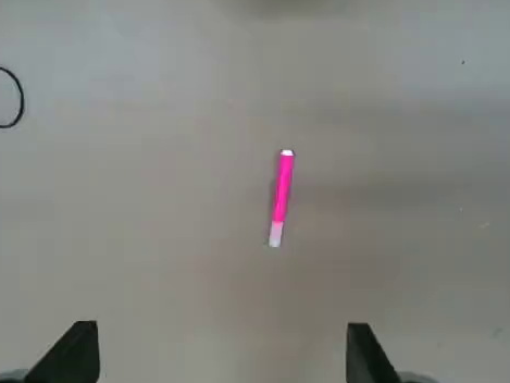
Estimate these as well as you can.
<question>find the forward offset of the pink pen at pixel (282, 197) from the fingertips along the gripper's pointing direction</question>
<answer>16.2 in</answer>
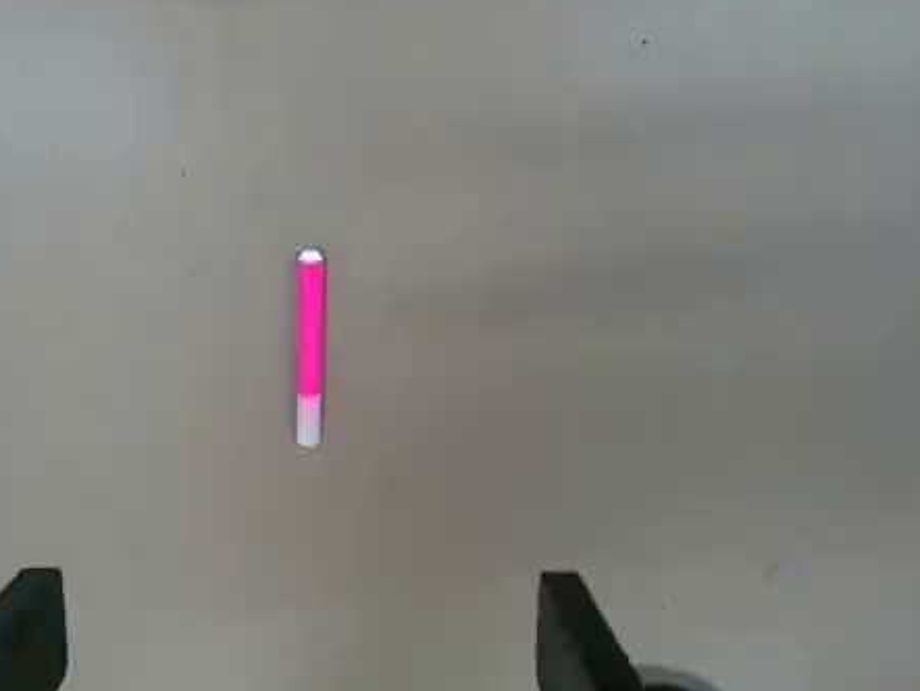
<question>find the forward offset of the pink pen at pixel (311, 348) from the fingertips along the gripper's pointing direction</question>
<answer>15.0 in</answer>
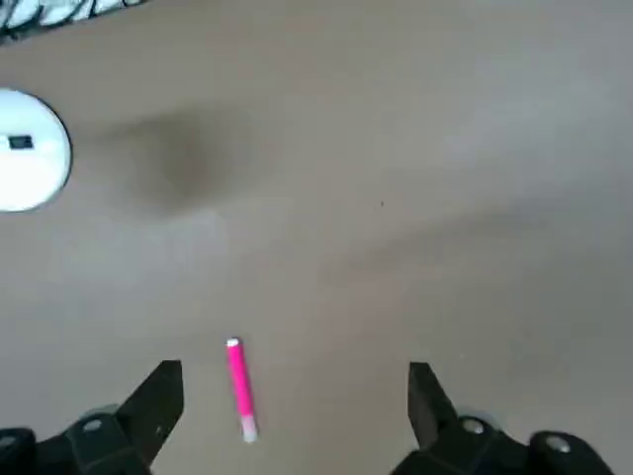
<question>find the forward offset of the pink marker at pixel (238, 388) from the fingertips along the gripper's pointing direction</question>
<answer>11.8 in</answer>
